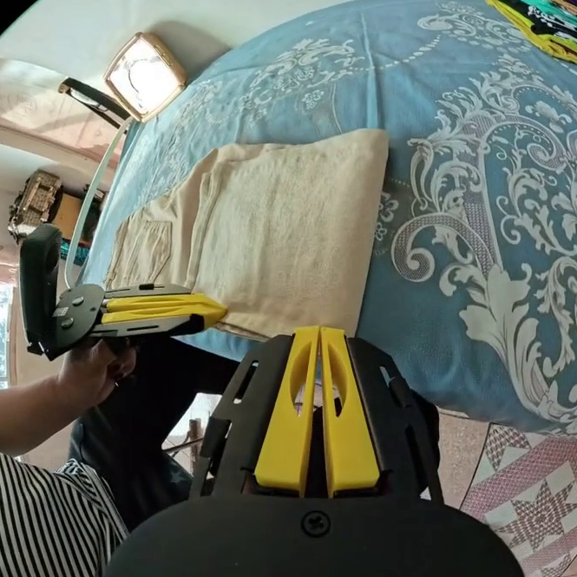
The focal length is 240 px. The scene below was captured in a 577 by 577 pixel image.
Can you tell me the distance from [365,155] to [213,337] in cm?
27.1

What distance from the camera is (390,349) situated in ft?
0.587

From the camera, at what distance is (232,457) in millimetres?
57

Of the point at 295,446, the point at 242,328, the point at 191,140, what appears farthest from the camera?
the point at 191,140

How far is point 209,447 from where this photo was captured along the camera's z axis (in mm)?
62

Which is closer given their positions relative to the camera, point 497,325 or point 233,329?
point 497,325

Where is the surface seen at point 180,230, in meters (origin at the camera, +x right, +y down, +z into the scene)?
(-0.178, -0.100, 0.383)

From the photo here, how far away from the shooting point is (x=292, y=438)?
0.063 meters

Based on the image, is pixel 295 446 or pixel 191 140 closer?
pixel 295 446

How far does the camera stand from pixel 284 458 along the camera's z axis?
57mm

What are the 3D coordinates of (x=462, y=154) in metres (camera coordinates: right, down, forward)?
(0.166, -0.145, 0.191)

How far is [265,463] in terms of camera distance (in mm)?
56

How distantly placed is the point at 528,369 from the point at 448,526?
16.5 centimetres

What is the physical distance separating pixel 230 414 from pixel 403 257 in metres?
0.186

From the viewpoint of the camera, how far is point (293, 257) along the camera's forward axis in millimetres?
240

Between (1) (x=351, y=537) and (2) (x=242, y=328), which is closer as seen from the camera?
(1) (x=351, y=537)

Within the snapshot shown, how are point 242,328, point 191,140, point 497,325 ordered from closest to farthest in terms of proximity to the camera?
point 497,325 → point 242,328 → point 191,140

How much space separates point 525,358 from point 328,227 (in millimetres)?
199

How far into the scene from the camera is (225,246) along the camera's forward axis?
0.311m

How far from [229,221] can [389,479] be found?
32.1 cm

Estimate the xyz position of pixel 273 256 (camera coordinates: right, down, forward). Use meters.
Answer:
(-0.016, -0.034, 0.257)

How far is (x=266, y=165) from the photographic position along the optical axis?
0.995 ft

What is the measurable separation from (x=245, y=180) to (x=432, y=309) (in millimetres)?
279
